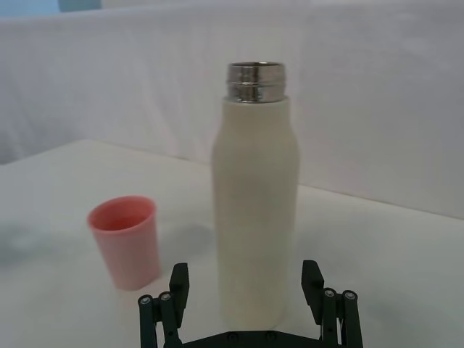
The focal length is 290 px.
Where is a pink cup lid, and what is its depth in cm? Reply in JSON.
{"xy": [127, 241], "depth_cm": 27.0}
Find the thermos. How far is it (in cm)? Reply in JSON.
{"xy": [254, 218], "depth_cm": 19.6}
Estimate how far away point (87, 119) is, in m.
0.731
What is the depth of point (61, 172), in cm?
59.0
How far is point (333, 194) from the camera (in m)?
0.480
